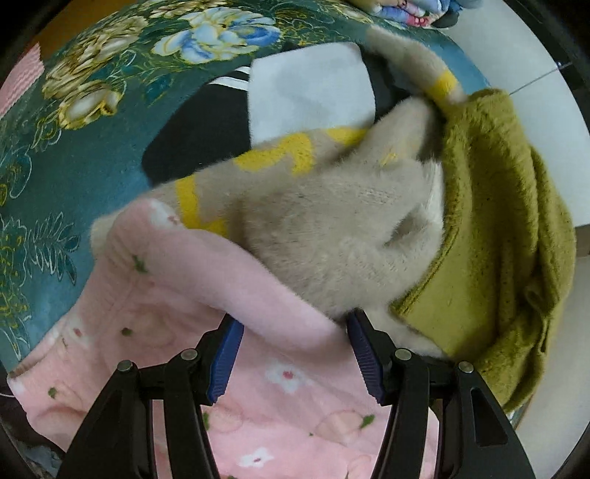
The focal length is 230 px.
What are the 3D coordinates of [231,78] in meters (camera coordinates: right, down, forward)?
(-0.050, -0.139, 0.136)

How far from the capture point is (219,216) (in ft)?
0.46

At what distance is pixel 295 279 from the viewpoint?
4.00 inches

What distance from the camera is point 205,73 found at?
7.53 inches

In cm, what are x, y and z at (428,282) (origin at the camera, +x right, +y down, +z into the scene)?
(8.6, 2.0, 12.6)

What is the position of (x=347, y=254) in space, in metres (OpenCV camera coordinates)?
(0.025, 0.001, 0.102)

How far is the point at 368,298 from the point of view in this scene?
11.0cm

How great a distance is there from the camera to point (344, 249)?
10.2 cm

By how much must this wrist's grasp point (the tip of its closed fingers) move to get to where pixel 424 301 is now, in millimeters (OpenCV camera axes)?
(89, -1, 1)

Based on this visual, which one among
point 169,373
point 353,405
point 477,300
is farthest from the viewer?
point 477,300

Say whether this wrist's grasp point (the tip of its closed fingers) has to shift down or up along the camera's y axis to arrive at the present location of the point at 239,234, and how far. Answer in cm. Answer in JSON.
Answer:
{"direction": "up", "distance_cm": 4.5}

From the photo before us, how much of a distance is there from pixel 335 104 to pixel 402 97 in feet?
0.27

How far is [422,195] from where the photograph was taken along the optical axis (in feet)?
0.37

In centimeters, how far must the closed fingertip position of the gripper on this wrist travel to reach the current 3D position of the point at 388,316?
6.3

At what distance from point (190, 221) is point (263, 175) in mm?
58

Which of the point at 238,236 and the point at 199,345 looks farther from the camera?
the point at 238,236

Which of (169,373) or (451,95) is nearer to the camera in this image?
(169,373)

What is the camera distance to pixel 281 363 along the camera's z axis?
130 millimetres

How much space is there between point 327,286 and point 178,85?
10.53 inches

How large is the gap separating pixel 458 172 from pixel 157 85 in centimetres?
31.5

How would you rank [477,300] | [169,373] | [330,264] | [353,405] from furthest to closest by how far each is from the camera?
[477,300]
[353,405]
[330,264]
[169,373]

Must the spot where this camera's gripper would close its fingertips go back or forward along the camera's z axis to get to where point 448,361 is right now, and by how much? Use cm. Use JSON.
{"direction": "forward", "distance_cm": 3.6}

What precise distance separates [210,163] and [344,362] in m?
0.16

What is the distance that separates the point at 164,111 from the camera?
17.4 cm

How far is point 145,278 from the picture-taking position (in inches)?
4.52

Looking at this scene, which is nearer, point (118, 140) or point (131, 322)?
point (131, 322)

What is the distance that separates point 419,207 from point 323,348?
93mm
